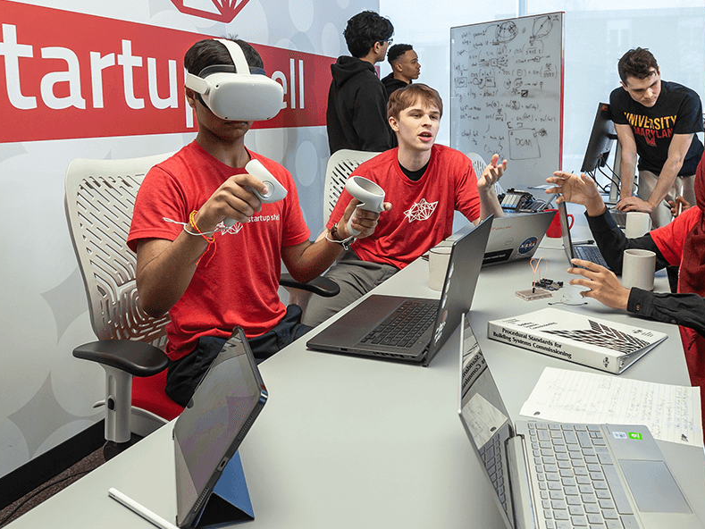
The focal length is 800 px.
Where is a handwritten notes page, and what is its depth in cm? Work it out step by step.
Position in the image: (616, 403)
Edge pixels: (531, 393), (700, 417)
Span in pixels = sqrt((700 - 531)^2 + (417 - 393)^2) = 171 px
Real span: about 26.6 cm
Depth = focal length * real span / span in pixels = 800 * 26.6 / 171 = 124.4 cm
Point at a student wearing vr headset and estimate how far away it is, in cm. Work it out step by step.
Position in the image: (212, 247)
Edge pixels: (183, 402), (232, 42)
Span in pixels = sqrt((232 - 183)^2 + (402 - 42)^2) = 363 px
Real span: about 79.4 cm
Depth = focal length * real span / span in pixels = 800 * 79.4 / 363 = 175.0 cm
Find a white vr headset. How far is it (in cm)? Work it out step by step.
Position in the image: (236, 88)
Edge pixels: (186, 69), (282, 104)
Span in pixels = sqrt((282 - 186)^2 + (104 - 69)^2) = 102 px
Real span: about 19.3 cm
Depth = focal length * real span / span in pixels = 800 * 19.3 / 102 = 151.4 cm
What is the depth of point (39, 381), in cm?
223.6
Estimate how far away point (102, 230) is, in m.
1.716
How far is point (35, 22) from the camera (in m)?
2.074
